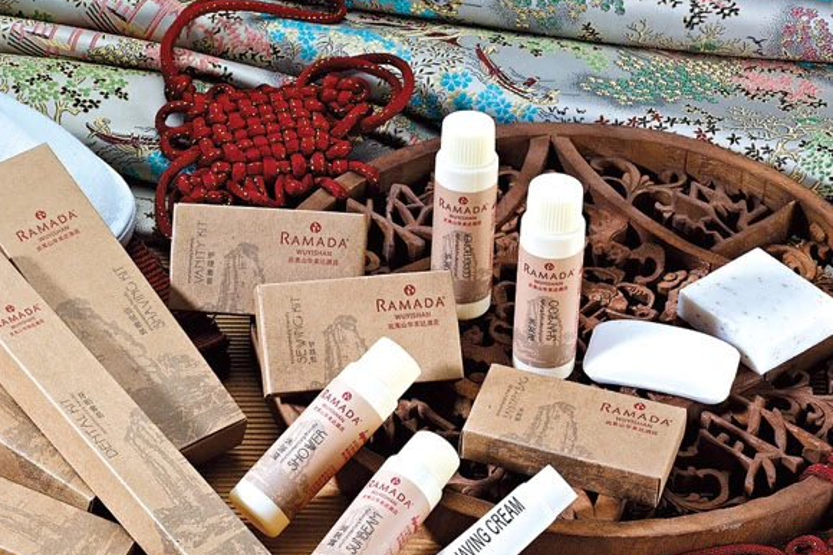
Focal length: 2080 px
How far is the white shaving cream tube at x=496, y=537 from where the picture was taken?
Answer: 79.5 cm.
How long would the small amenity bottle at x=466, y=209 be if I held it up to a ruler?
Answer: 8.6 cm.
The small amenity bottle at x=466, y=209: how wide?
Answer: 2.4 cm.
